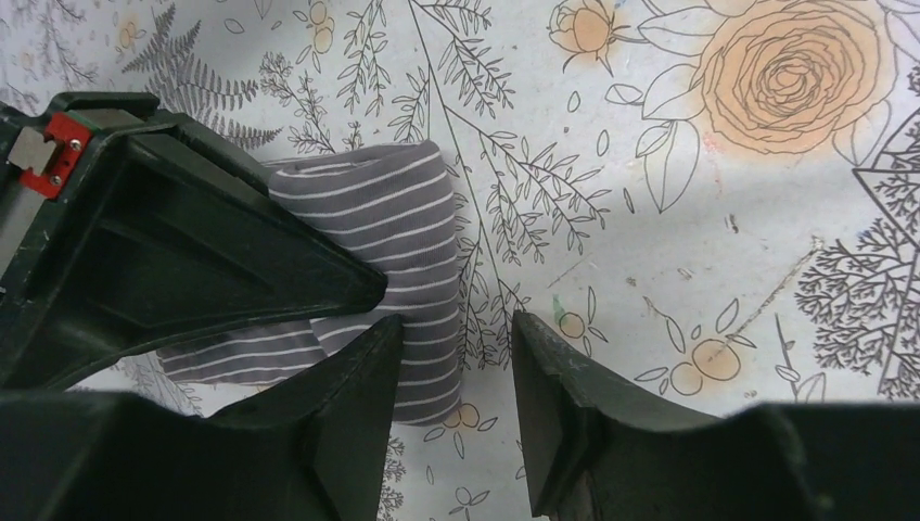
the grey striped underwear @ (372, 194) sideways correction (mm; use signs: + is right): -25
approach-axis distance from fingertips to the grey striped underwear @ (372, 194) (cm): 2.6
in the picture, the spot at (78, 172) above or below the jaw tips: above
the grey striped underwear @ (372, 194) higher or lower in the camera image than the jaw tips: higher
